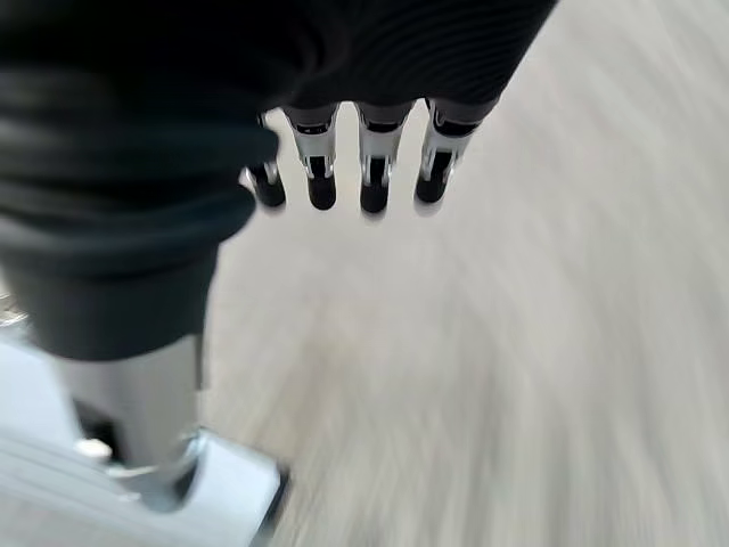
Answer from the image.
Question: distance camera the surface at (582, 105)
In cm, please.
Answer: Depth: 58.8 cm.

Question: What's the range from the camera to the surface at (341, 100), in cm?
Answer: Looks like 8.4 cm.

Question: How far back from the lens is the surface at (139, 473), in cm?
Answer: Close to 11.1 cm.

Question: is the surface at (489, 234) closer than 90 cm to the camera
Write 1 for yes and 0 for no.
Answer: 1

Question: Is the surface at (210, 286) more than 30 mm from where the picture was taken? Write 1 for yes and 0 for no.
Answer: 1

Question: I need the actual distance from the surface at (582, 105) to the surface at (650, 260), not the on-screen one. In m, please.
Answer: My estimate is 0.274 m.

